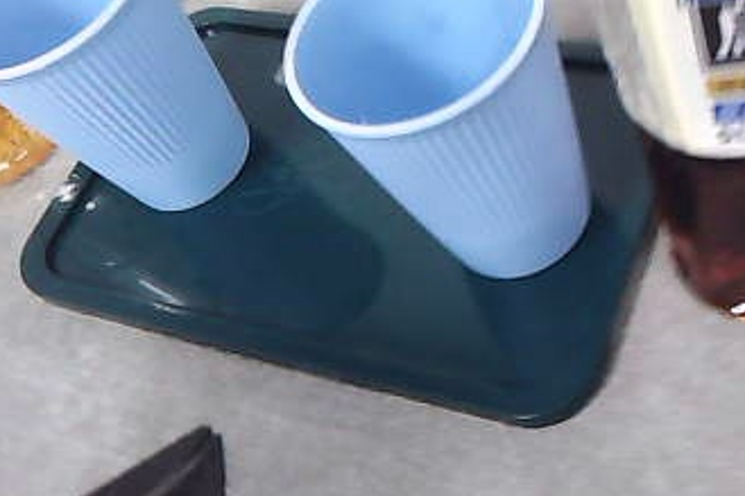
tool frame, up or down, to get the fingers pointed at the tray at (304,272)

down

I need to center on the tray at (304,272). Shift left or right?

left

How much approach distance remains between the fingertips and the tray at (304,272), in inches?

10.2

